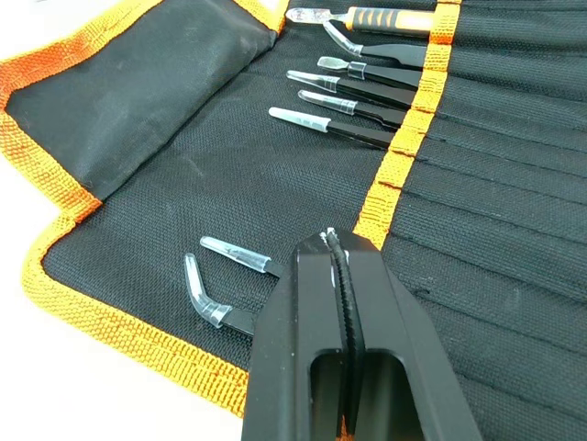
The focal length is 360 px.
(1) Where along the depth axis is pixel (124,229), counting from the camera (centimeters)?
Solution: Roughly 12.0 centimeters.
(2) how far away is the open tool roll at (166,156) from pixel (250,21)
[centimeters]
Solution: Roughly 8.7 centimeters.
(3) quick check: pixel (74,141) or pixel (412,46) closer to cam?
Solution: Pixel (74,141).
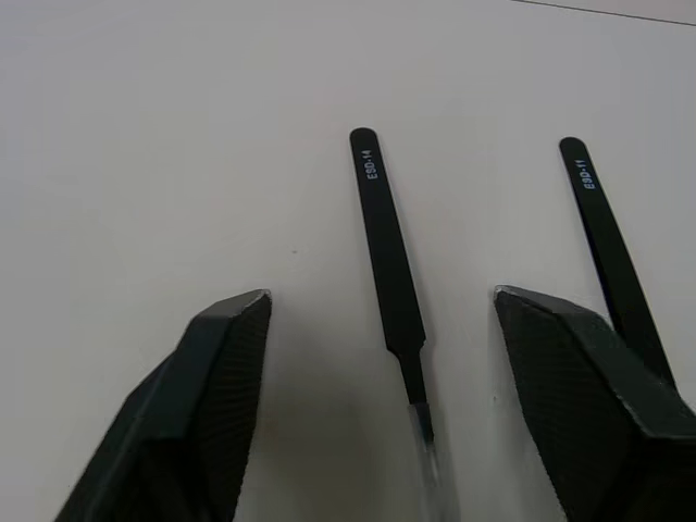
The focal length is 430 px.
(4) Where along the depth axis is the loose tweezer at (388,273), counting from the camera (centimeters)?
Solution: Roughly 10.8 centimeters.
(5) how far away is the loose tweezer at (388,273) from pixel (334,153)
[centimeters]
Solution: Roughly 4.6 centimeters.
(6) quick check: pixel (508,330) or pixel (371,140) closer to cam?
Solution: Pixel (508,330).
